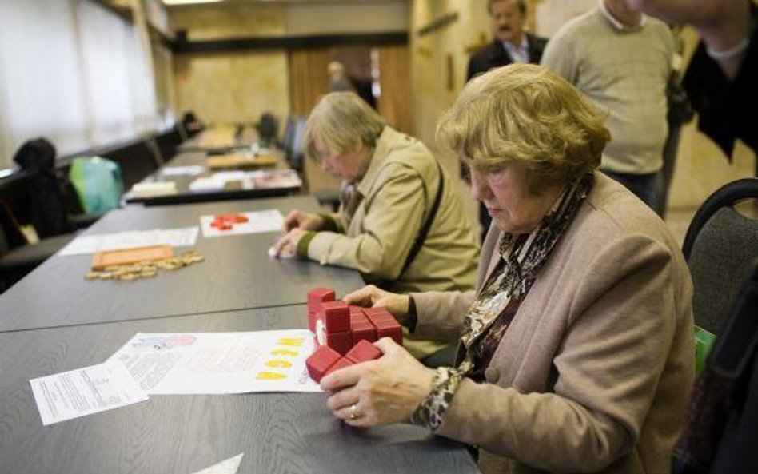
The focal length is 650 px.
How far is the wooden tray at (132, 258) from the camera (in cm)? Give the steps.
Endpoints: (92, 262), (172, 249)
Physical size ≈ 26.9 cm
Size in pixels = sqrt((172 - 92)^2 + (262 - 249)^2) = 81 px
Depth = focal length * physical size / size in pixels = 650 * 26.9 / 81 = 215.9 cm
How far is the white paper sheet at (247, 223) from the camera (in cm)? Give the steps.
Endpoints: (200, 227), (284, 219)
Physical size ≈ 34.2 cm
Size in pixels = sqrt((284 - 200)^2 + (227 - 219)^2) = 84 px
Depth = focal length * physical size / size in pixels = 650 * 34.2 / 84 = 264.6 cm
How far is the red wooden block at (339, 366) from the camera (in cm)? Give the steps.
Endpoints: (326, 374), (354, 363)
Physical size ≈ 5.0 cm
Size in pixels = sqrt((354 - 326)^2 + (374 - 363)^2) = 30 px
Depth = focal length * physical size / size in pixels = 650 * 5.0 / 30 = 108.3 cm
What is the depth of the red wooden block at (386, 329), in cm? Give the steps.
Endpoints: (366, 314), (401, 344)
Physical size ≈ 8.3 cm
Size in pixels = sqrt((401 - 366)^2 + (344 - 314)^2) = 46 px
Depth = focal length * physical size / size in pixels = 650 * 8.3 / 46 = 117.3 cm
